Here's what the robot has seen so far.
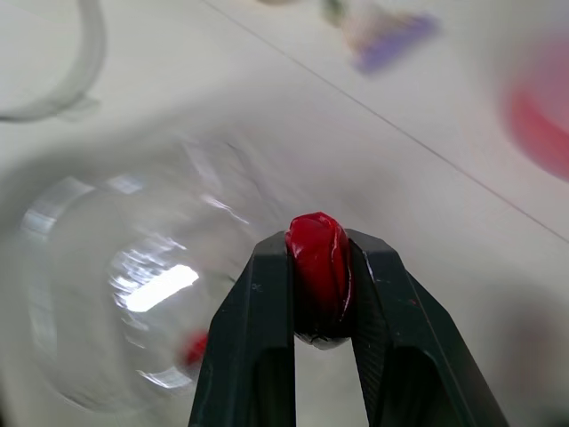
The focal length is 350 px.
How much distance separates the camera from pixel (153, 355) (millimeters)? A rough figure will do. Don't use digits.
two hundred thirty millimetres
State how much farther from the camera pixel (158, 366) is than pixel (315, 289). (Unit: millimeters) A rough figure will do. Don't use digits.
one hundred fifty millimetres
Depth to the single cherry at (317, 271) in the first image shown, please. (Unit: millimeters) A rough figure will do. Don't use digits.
seventy-five millimetres
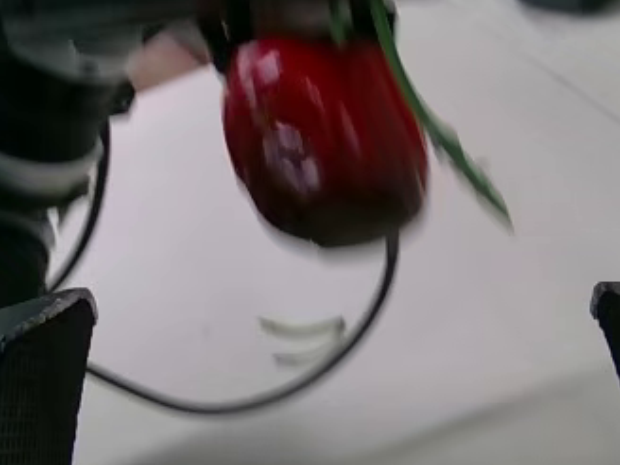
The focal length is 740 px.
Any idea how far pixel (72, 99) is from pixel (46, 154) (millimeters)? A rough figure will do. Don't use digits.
twenty-five millimetres
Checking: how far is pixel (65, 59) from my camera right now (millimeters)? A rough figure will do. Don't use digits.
two hundred fifty-one millimetres
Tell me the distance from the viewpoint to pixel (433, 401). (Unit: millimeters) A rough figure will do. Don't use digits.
three hundred thirty-seven millimetres
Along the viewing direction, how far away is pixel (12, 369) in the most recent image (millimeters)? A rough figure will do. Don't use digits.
seventy-two millimetres
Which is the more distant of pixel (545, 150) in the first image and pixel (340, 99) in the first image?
pixel (340, 99) in the first image
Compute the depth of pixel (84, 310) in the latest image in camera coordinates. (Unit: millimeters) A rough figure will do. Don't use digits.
ninety-nine millimetres
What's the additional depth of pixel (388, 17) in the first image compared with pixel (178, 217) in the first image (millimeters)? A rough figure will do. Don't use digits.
ninety-two millimetres
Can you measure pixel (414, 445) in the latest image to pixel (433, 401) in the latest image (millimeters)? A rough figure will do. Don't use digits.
twenty-four millimetres
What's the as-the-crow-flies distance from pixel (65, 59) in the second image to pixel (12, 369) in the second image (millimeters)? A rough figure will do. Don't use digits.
two hundred one millimetres
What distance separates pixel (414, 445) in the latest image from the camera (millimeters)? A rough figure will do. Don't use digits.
three hundred twenty-three millimetres
